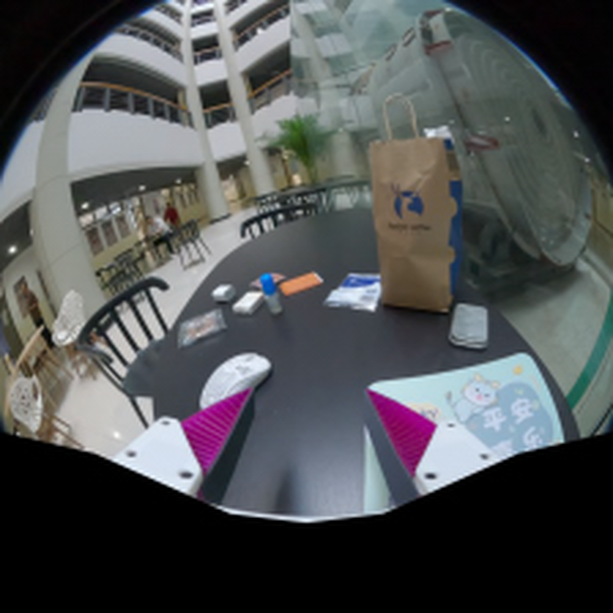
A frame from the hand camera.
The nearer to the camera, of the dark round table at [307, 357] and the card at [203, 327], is the dark round table.
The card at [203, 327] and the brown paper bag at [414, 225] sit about 44.8 centimeters from each other.
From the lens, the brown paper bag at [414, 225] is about 31.1 centimeters away.
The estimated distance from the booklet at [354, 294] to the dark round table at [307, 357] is 18.2 centimeters.
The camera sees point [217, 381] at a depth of 30.7 centimeters.
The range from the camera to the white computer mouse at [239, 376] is 30.6 centimeters.
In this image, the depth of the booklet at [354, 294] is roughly 47.8 centimeters.
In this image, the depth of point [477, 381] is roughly 23.4 centimeters.
